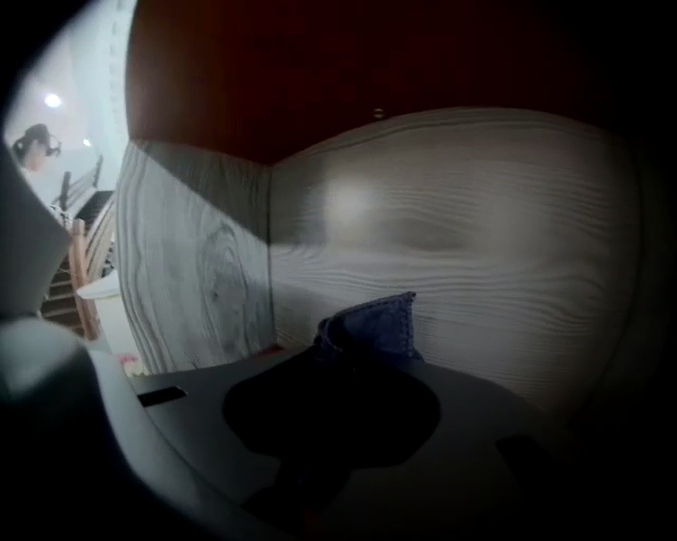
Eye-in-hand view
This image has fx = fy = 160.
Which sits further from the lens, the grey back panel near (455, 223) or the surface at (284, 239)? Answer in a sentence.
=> I'd go with the surface at (284, 239).
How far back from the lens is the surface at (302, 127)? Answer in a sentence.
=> It's 0.09m away.
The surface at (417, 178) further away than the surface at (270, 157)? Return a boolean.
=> false
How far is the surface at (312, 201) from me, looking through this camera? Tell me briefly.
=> Estimated at 0.12m.
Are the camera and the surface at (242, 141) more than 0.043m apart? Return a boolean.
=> true
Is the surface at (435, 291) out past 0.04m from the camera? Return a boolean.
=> true
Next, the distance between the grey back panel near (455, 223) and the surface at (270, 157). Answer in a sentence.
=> I'd say 0.16m.
